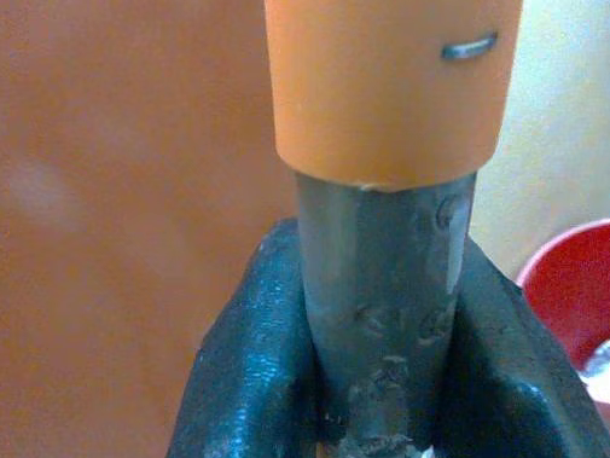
How far from point [398, 111] is point [297, 361], in cm? Answer: About 3.3cm
distance camera point [414, 311]
Give it in cm. Answer: About 5.9cm
How much is the distance from point [408, 398] to point [414, 311], in cm? Answer: About 1.5cm
Taking 9cm as the threshold, is point [297, 361] beyond it from the camera? True or false? Answer: False
Tell me the distance from the viewpoint to point [398, 111]. Give it in cm. Answer: About 5.0cm
how far away is point [251, 266] from the camera in this shot
Give it in cm. Answer: About 7.6cm
is the camera less than 9cm away from point [408, 398]
True or false? Answer: True
How far back from the lens is point [477, 407], in cm? Answer: About 6.2cm
